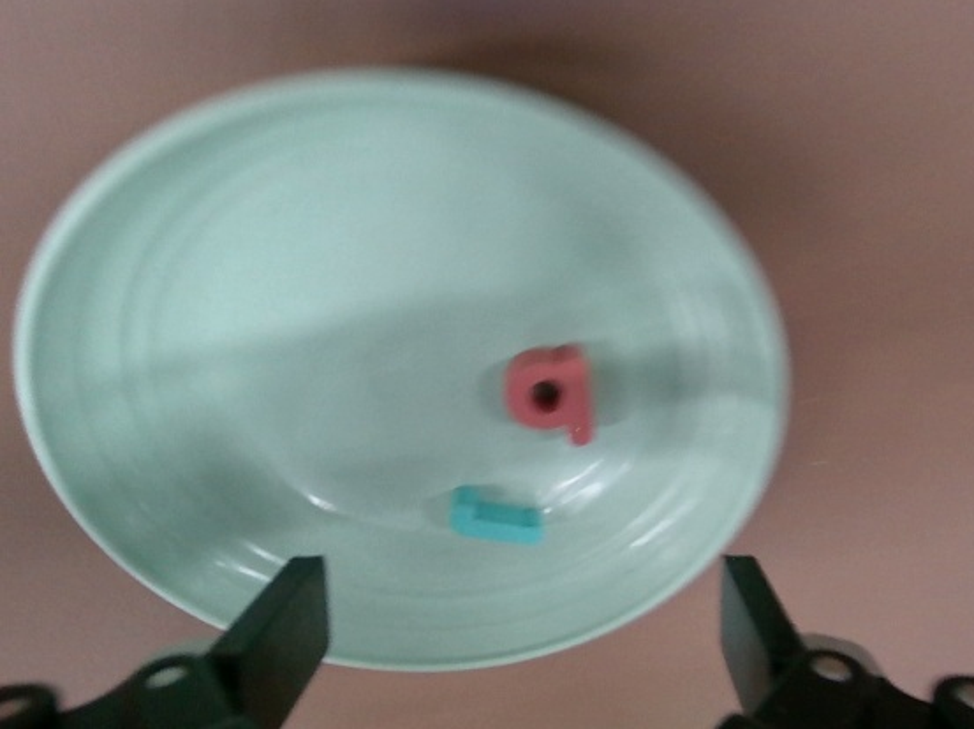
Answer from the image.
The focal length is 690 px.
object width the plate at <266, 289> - 19.1 centimeters
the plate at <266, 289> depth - 17.5 centimeters
